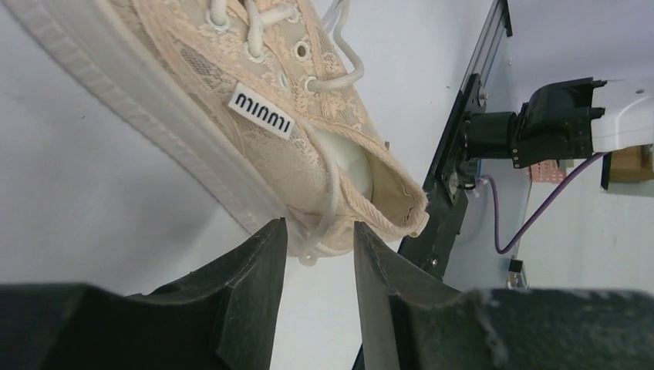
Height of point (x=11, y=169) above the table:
0.0 centimetres.
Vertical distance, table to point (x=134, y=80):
2.6 centimetres.
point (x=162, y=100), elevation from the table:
3.0 centimetres.
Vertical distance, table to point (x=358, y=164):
5.5 centimetres.
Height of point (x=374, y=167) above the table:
6.0 centimetres.
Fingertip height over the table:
6.5 centimetres.
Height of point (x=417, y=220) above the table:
8.5 centimetres.
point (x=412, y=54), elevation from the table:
0.0 centimetres.
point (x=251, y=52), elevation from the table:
5.6 centimetres.
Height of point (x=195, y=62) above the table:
4.9 centimetres.
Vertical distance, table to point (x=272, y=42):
5.6 centimetres.
